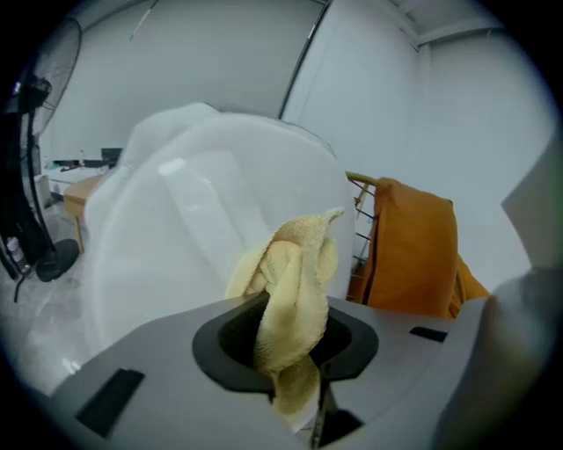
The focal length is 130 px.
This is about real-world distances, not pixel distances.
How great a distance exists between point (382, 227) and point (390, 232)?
0.014m

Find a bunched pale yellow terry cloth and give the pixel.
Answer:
[296,282]

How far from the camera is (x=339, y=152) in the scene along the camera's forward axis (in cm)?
85.4

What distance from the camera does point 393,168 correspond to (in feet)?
3.109

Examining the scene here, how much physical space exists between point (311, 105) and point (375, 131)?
1.817 feet

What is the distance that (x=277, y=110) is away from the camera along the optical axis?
2.606ft

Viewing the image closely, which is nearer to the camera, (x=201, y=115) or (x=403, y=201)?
(x=403, y=201)

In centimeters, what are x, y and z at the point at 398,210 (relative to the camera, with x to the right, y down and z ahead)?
(16.3, -2.1, 14.9)

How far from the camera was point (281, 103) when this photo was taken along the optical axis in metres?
0.771

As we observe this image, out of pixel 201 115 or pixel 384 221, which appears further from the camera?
pixel 201 115

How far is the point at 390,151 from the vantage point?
872 mm

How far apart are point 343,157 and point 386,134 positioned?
1.584 ft

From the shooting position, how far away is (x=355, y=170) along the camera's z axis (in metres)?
0.937

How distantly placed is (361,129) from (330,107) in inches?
11.77

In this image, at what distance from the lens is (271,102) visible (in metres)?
0.759

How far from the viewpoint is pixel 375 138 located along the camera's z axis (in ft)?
2.676

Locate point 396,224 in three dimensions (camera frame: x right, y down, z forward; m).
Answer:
(0.159, -0.002, 0.152)
